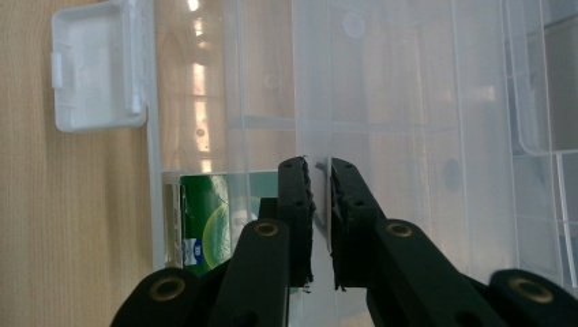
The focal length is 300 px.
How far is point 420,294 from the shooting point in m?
0.05

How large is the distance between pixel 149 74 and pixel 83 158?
111 mm

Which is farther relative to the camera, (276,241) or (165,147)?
(165,147)

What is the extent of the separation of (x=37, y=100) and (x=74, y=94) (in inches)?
2.73

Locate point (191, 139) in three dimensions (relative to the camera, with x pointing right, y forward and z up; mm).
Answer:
(-83, 254, 20)

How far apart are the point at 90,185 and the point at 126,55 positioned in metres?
0.12

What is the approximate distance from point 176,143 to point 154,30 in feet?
0.31

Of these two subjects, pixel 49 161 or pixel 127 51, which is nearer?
pixel 127 51

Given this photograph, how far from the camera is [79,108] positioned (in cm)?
16.0

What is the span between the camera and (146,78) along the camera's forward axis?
149 millimetres

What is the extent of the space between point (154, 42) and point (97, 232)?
0.512 feet

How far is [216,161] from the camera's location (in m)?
0.26

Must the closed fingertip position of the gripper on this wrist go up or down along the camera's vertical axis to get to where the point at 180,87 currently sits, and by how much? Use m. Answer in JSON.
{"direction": "up", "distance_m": 0.071}

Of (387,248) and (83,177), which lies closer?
(387,248)

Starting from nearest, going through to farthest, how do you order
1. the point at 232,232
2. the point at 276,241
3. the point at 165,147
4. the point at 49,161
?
the point at 276,241
the point at 232,232
the point at 49,161
the point at 165,147

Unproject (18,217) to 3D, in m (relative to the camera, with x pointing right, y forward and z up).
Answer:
(-0.178, 0.194, -0.036)

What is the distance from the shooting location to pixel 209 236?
17.5cm

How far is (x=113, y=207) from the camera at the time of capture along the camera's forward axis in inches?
8.77

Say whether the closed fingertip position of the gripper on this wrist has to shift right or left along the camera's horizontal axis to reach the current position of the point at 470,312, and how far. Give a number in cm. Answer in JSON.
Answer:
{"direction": "right", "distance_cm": 2.1}

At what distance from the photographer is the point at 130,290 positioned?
8.86 inches

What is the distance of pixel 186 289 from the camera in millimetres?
53

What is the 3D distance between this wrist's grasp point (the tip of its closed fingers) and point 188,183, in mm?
90

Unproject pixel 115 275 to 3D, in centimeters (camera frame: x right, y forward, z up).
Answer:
(-13.0, 22.0, -8.5)

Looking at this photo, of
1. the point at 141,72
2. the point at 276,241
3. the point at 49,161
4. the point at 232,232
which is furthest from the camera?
the point at 49,161

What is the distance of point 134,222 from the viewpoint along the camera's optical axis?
0.752 feet

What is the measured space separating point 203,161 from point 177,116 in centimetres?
4.4

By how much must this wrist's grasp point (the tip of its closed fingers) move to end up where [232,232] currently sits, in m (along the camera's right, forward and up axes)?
(-0.043, 0.069, -0.036)
